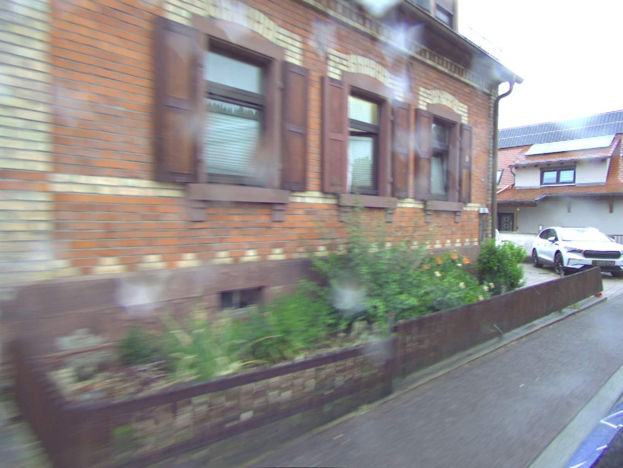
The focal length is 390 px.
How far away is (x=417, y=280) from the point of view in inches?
194

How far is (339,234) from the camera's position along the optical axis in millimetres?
5410

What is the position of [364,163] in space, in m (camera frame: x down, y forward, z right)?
(-1.11, 6.35, 0.87)

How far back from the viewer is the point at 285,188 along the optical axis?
4.80 m

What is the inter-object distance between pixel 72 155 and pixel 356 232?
3.14 meters

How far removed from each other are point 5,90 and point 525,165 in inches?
1022

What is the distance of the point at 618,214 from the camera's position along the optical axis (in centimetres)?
1993

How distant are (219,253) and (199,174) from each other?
856mm

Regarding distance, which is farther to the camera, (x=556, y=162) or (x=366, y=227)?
(x=556, y=162)

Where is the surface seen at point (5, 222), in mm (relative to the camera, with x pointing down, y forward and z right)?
(-85, 2952, -2380)

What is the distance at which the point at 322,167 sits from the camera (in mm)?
5282

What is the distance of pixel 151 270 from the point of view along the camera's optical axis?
3775 mm

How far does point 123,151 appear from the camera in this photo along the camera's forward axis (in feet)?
11.8

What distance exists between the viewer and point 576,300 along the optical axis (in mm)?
7417

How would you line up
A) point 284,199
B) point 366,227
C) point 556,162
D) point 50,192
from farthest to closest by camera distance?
point 556,162 → point 366,227 → point 284,199 → point 50,192

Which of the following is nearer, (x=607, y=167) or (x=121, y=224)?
(x=121, y=224)

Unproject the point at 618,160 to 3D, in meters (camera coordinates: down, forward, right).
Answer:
(-3.76, 21.04, 16.40)

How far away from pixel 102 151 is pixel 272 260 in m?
2.19

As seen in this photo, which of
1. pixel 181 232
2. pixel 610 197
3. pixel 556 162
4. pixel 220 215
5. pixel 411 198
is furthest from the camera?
pixel 556 162

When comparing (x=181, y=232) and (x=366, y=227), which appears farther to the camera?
(x=366, y=227)

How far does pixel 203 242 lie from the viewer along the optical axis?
4.14 metres

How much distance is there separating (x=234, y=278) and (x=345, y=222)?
5.42 ft

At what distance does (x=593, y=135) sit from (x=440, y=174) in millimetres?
20684
